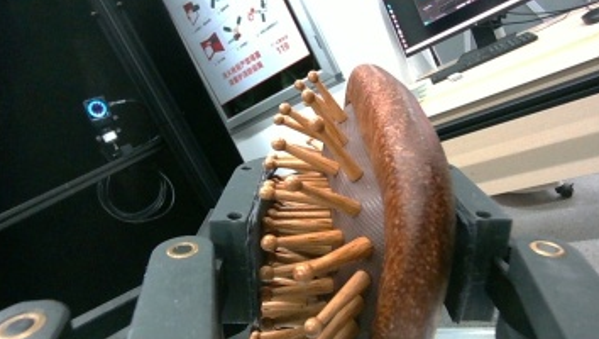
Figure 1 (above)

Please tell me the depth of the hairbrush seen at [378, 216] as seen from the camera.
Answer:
8.2 centimetres from the camera.
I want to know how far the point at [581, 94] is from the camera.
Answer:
The point at [581, 94] sits about 75.5 centimetres away.
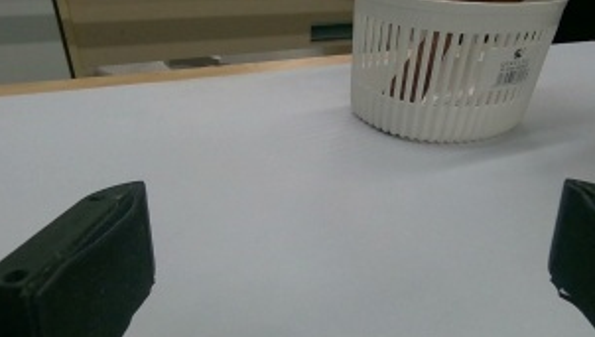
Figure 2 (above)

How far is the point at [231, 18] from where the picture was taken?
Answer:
Its depth is about 143.3 centimetres.
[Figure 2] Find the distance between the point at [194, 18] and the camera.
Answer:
It's about 138.5 centimetres away.
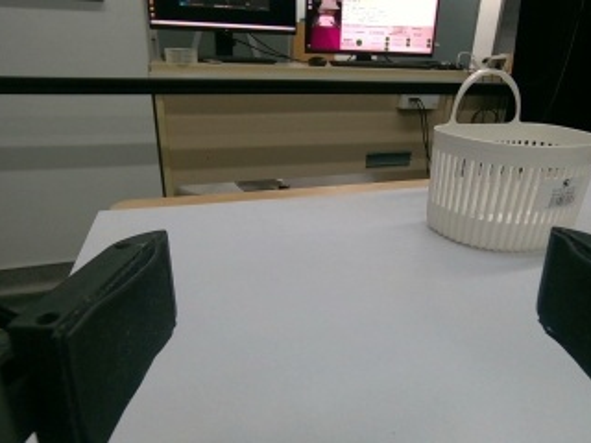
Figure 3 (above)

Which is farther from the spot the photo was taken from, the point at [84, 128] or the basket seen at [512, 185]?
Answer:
The point at [84, 128].
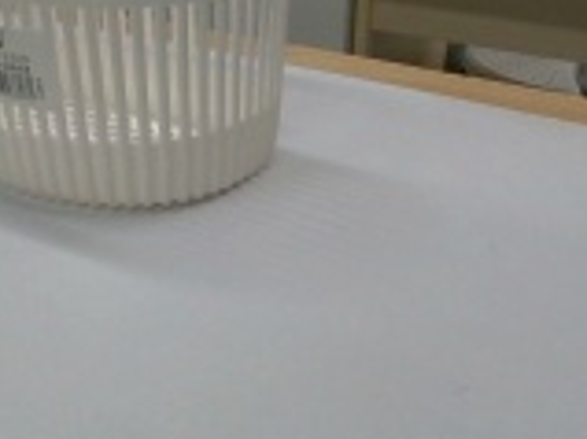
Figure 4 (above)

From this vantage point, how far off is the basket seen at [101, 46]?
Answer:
27.8 centimetres.
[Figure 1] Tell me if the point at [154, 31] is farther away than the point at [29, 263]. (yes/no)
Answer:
Yes.
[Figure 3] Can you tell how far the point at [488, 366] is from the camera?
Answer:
The camera is 22.7 centimetres from the point at [488, 366].
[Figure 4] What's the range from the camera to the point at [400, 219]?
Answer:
Looks like 31.8 centimetres.
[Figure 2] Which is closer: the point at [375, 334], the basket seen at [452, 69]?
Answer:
The point at [375, 334], it seems.
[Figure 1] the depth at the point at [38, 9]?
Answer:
Roughly 121.7 centimetres from the viewpoint.
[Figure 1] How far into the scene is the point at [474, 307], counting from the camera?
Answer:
The camera is 8.3 centimetres from the point at [474, 307].
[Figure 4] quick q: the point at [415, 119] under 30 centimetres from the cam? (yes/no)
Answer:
No.
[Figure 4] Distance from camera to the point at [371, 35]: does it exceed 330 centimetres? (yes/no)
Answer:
No.
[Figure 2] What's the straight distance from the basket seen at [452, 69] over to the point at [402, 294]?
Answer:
About 16.3 centimetres, straight-line.
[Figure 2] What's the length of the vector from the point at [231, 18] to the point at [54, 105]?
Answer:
About 116.4 centimetres, straight-line.
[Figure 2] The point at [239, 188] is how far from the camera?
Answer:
Approximately 26.0 centimetres.
